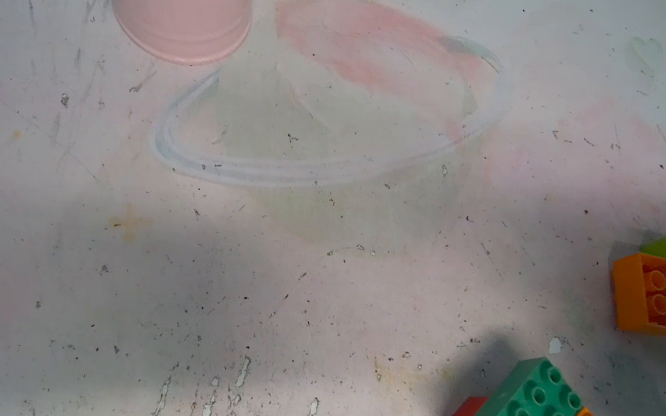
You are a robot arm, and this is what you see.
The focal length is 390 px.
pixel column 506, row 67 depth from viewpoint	35.6 cm
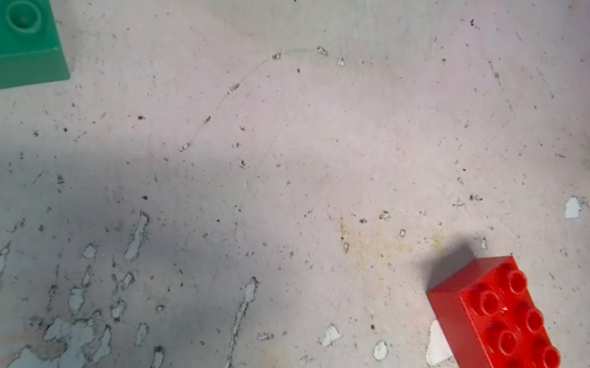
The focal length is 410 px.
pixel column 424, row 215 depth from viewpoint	18.3 cm
